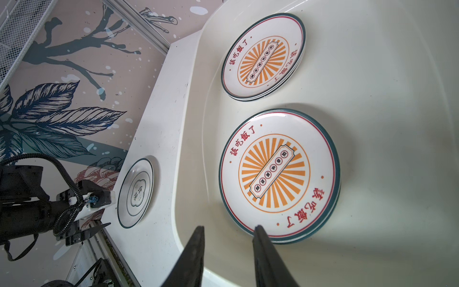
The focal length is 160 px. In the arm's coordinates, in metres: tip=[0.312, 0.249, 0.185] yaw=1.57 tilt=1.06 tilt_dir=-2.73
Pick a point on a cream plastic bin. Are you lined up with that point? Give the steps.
Cream plastic bin: pixel (372, 124)
Where the gripper would land if lowered straight down: (294, 229)
Offset right in the image: about 0.111 m
Offset up in the image: about 0.109 m
Image right, in the arm's axes = (cos(yaw), sin(yaw)) = (cos(1.57), sin(1.57)) = (0.001, 1.000)
Image up, in the arm's axes = (-sin(yaw), cos(yaw)) = (-1.000, 0.001)
Move = offset right * image right + offset up * image up = 0.111 * (0.001, 1.000) + 0.109 * (-1.000, 0.001) = (-0.109, 0.111) m
New position = tip + move = (0.312, 0.249) + (-0.109, 0.111) = (0.203, 0.360) m
Distance to move = sqrt((-0.109)^2 + 0.111^2) = 0.156 m
Lined up (within 0.02 m)? 0.156 >= 0.02, so no
